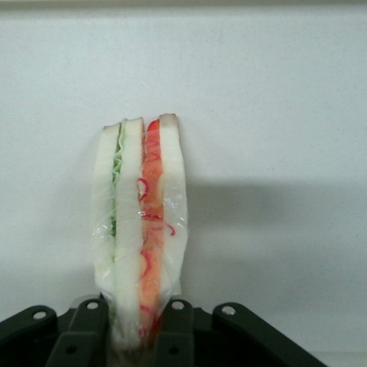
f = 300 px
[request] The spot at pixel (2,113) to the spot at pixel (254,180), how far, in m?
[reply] Roughly 0.177m
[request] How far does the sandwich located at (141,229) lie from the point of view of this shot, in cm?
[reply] Roughly 13.6cm
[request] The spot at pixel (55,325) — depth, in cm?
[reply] Roughly 10.6cm
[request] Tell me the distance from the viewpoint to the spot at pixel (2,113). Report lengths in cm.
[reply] Roughly 19.1cm
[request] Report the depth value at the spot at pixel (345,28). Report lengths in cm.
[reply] Roughly 19.5cm
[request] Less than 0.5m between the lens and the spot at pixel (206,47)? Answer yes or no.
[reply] Yes
